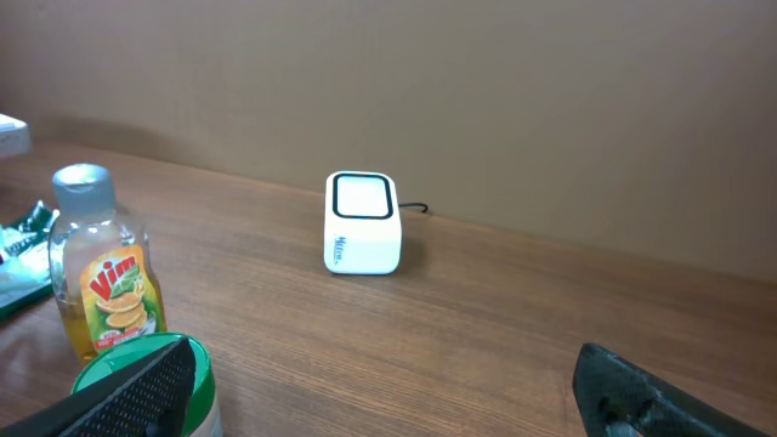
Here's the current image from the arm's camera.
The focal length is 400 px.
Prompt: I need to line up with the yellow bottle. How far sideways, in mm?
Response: Left by 193 mm

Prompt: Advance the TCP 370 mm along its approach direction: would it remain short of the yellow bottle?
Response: No

